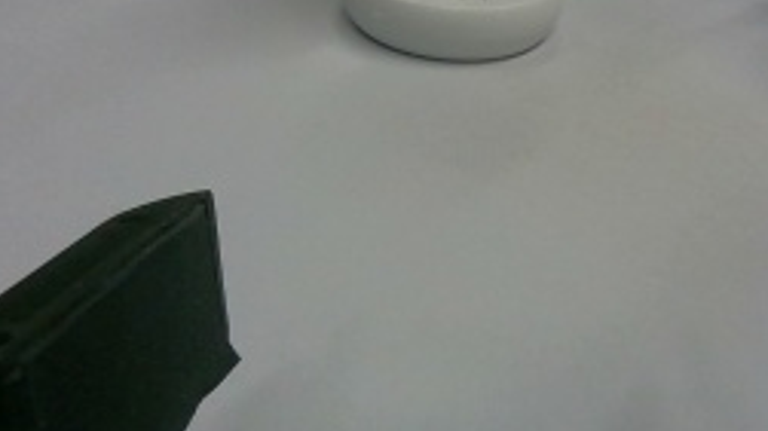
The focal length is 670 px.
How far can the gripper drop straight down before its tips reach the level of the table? 80 millimeters.
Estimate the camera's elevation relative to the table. 155 millimeters.
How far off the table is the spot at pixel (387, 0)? 27 millimeters.
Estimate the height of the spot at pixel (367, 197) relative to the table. 0 millimeters.
